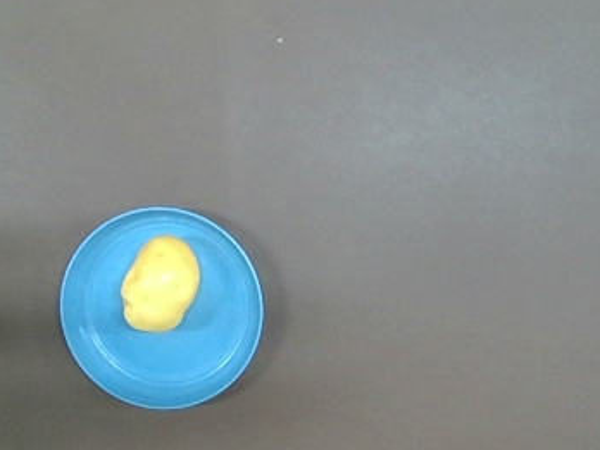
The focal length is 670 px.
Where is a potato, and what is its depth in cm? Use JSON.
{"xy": [161, 287], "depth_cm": 60.4}
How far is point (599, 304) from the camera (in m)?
0.664
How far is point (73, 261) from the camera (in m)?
0.642
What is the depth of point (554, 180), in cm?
65.1
